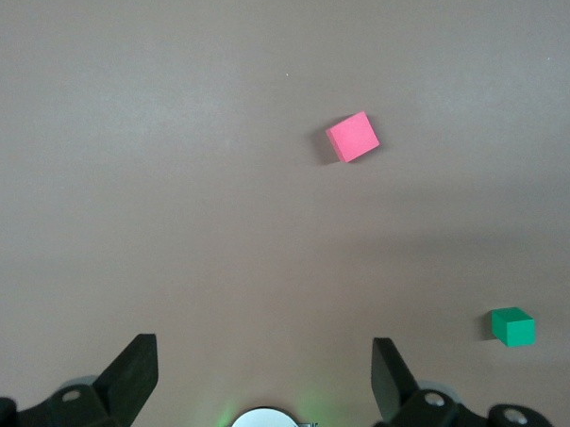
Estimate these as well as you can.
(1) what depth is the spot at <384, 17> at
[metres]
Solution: 0.589
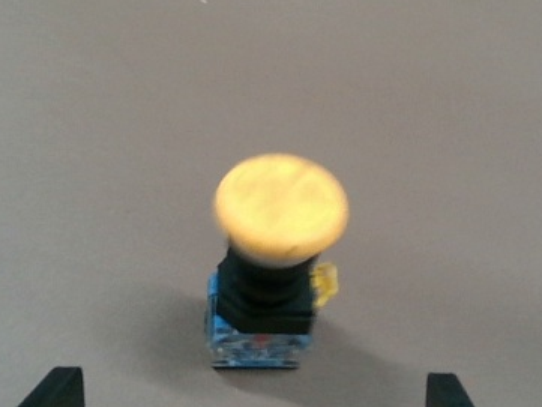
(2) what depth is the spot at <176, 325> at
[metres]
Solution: 0.220
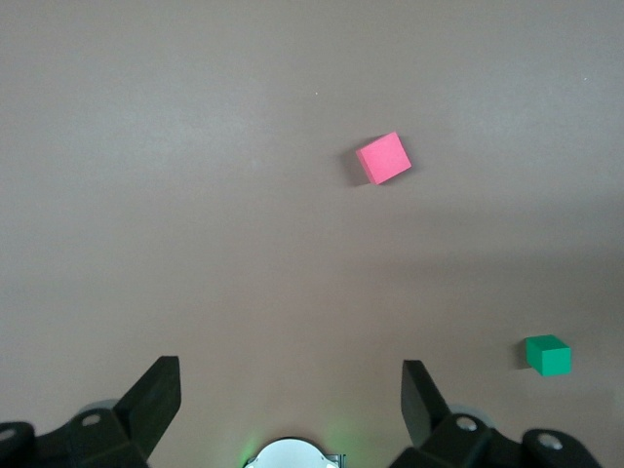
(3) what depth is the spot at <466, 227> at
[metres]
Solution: 0.650
